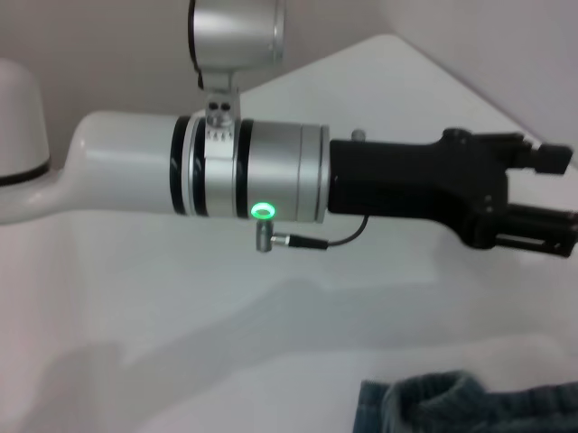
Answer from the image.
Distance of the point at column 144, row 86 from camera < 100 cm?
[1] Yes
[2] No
1
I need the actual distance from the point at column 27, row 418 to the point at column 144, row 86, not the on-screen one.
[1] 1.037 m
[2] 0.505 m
2
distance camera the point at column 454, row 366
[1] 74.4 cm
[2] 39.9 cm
2
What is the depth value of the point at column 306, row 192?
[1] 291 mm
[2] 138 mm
1
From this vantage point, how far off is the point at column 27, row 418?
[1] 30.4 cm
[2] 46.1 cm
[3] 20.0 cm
2
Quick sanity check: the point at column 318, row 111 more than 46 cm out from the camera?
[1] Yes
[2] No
1
